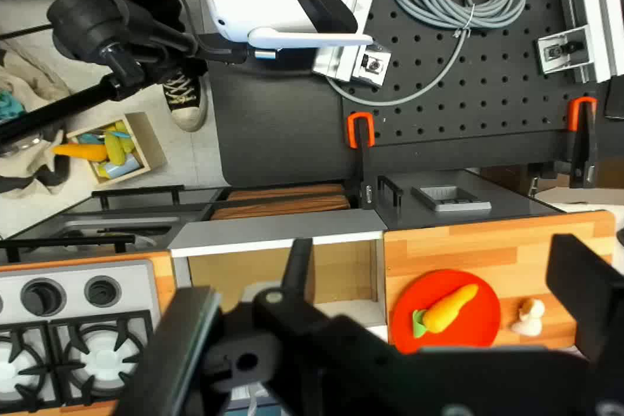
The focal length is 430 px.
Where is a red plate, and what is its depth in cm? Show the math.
Pixel: (477, 320)
Edge pixels: (389, 313), (500, 305)
Size in pixels = √((500 − 389)² + (313 − 305)²) = 111 px
Real size ≈ 19.5 cm
Distance = focal length × real size / size in pixels = 430 × 19.5 / 111 = 75.5 cm
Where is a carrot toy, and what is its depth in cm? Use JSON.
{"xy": [451, 308], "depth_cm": 72.6}
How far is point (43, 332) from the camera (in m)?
0.67
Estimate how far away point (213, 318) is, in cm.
10.4
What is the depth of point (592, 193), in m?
1.03
